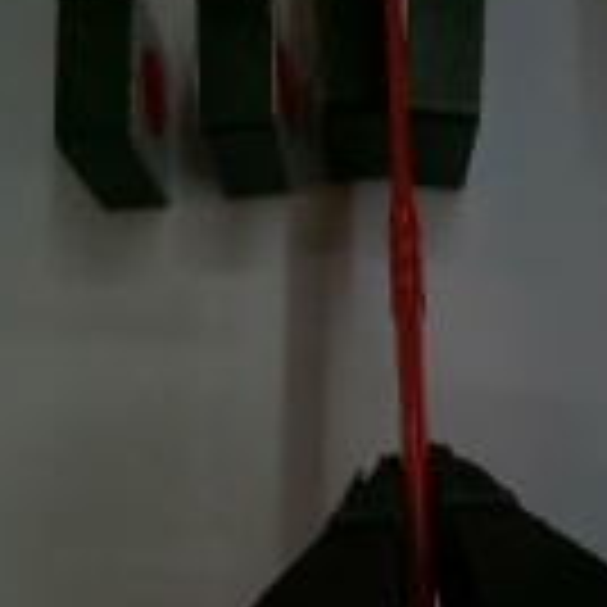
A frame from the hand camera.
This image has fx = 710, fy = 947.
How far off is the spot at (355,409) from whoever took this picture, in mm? 187 millimeters
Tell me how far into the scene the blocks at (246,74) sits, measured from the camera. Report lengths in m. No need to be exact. 0.17 meters
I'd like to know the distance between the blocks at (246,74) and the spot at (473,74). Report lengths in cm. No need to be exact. 5 centimeters
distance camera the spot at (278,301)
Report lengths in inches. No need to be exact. 8 inches
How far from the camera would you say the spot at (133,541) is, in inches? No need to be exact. 7 inches
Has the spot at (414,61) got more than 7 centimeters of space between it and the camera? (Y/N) Y
